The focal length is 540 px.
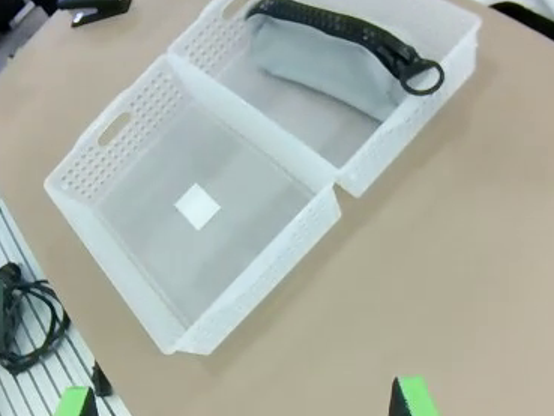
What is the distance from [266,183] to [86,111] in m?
0.33

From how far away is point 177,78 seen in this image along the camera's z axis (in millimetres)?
643

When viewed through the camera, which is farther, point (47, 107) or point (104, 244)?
point (47, 107)

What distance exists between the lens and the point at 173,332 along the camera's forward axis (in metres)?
0.50

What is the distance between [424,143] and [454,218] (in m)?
0.09

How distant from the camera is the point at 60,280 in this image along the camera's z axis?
0.63 metres

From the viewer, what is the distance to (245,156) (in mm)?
601

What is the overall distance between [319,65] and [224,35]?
0.15 metres

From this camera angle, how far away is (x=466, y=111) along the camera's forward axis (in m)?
0.53

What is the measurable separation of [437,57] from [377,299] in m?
0.27

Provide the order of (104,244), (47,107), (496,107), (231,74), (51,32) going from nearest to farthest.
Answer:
1. (496,107)
2. (104,244)
3. (231,74)
4. (47,107)
5. (51,32)

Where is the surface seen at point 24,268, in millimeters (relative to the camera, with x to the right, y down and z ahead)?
(-422, 98, 846)

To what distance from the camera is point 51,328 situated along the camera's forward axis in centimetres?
76.9

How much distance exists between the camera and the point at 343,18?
505 millimetres

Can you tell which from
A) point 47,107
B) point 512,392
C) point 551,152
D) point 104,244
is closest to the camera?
point 512,392

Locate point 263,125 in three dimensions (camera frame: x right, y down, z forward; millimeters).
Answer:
(-13, -80, 525)

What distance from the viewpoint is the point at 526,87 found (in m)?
0.51

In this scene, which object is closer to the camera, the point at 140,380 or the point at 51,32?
the point at 140,380

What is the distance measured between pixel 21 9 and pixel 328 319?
123.08 inches

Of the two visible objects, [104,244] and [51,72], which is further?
[51,72]

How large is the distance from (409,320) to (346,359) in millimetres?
66

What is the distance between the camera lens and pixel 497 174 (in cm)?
49.0

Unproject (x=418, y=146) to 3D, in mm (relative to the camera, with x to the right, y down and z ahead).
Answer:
(141, -62, 533)
